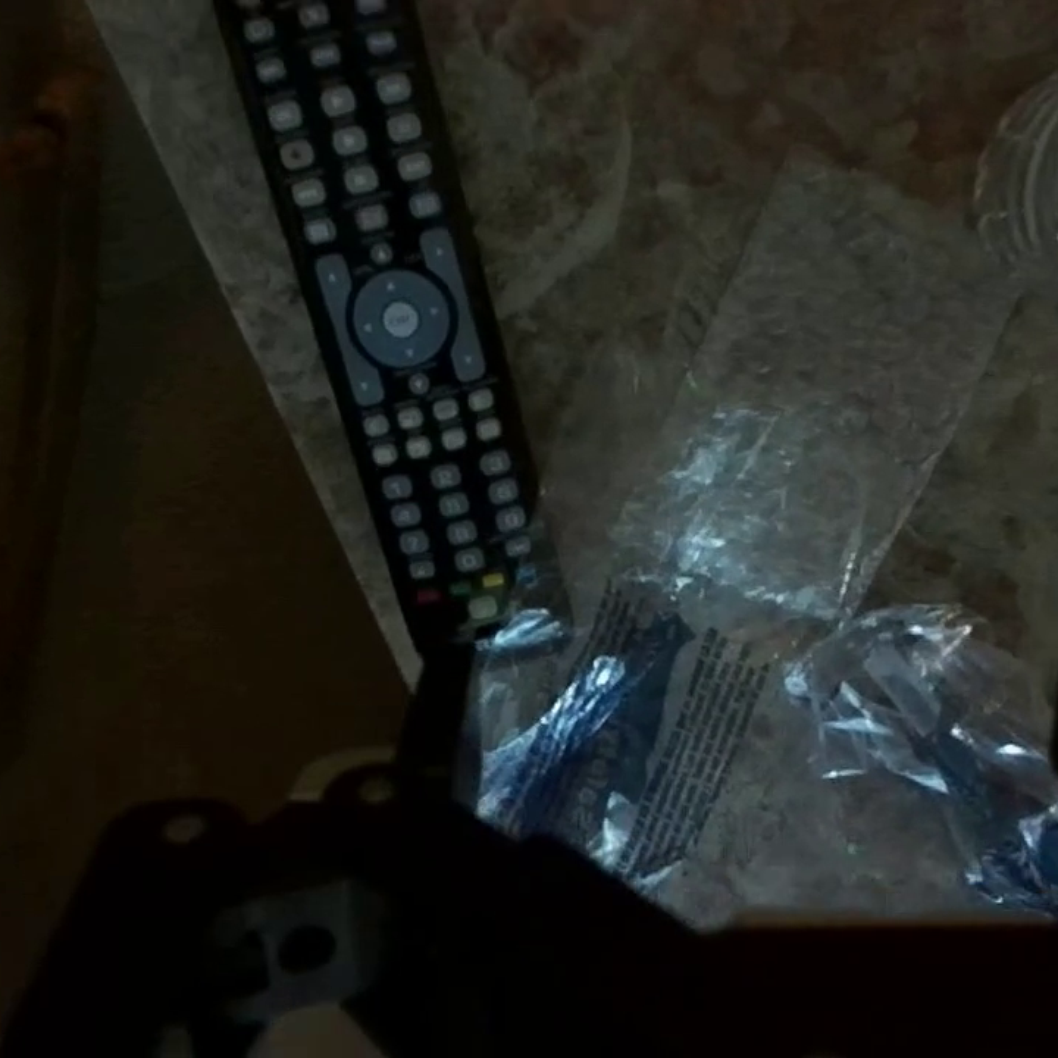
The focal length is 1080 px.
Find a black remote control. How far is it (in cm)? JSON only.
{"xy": [326, 53], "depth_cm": 26.7}
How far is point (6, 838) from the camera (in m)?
0.984
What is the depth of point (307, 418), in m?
0.323
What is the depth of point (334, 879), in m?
0.111
